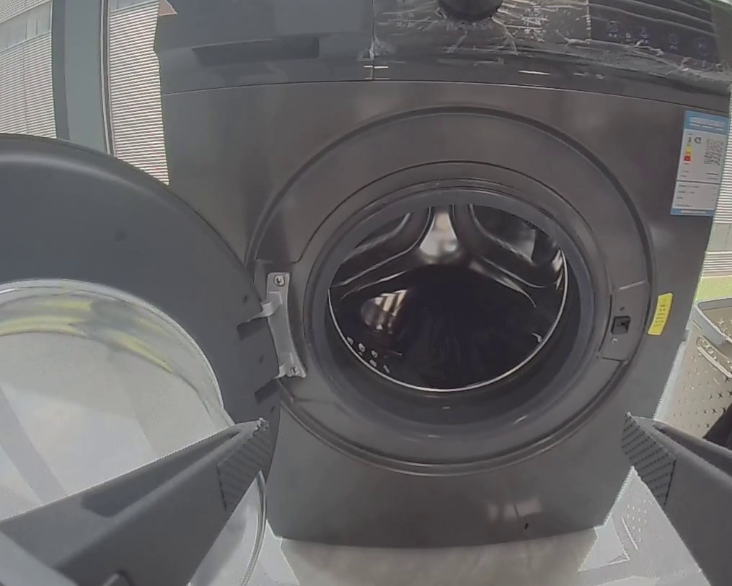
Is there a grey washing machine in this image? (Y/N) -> Y
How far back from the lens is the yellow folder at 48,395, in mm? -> I don't see any yellow folder in this image.
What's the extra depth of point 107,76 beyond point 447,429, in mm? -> by 487 mm
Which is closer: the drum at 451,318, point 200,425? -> The closer one is point 200,425.
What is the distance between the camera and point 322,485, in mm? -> Depth: 535 mm.
